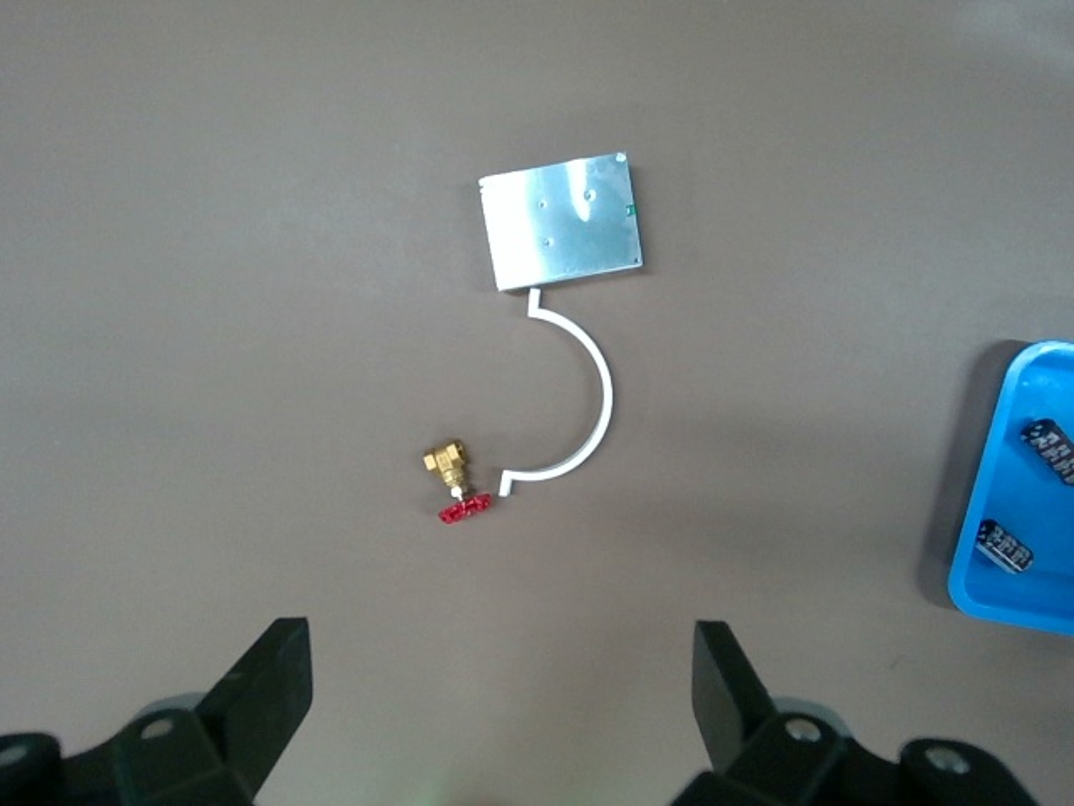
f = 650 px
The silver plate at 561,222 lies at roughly 57 cm from the camera.
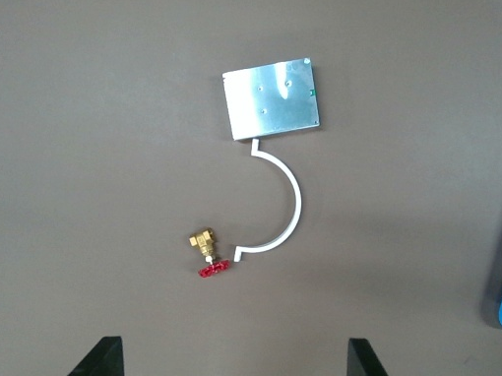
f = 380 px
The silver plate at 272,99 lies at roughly 56 cm from the camera.
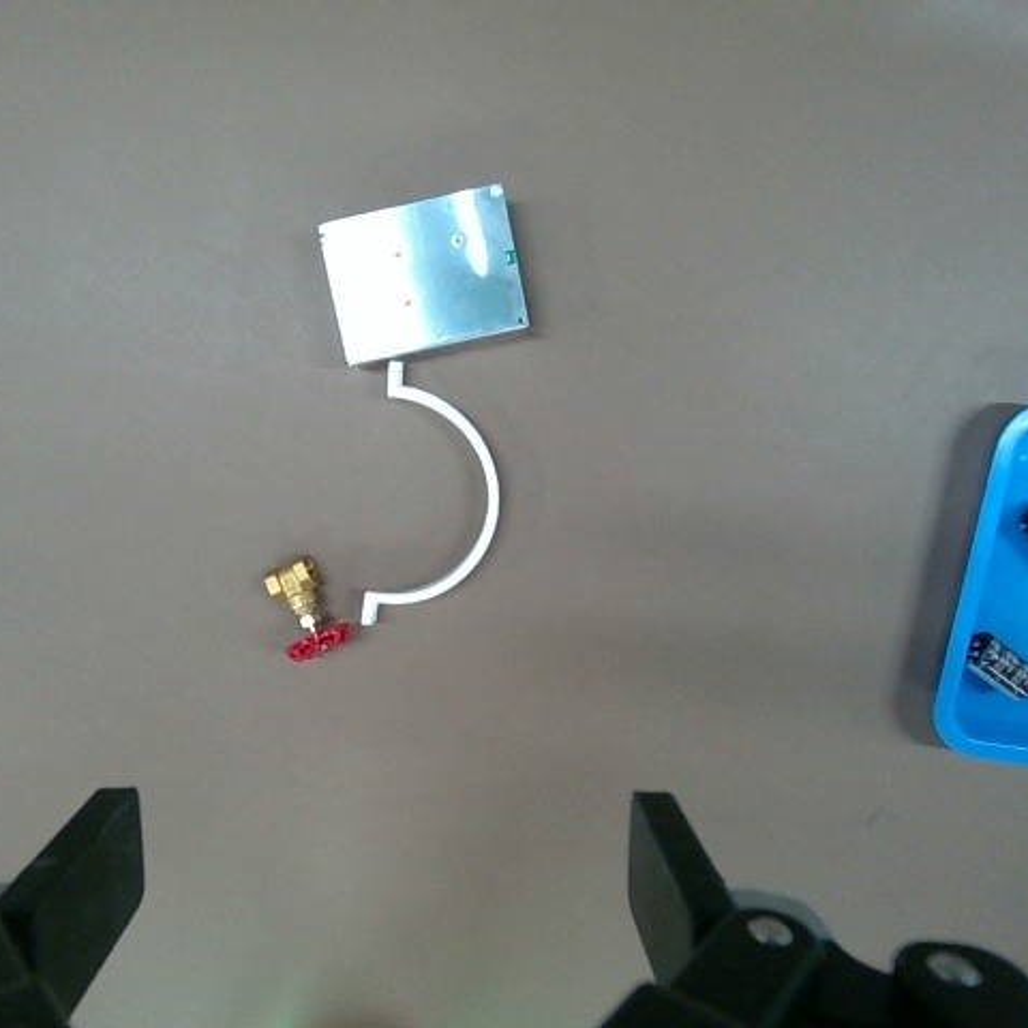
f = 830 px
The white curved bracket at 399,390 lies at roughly 60 cm from the camera.
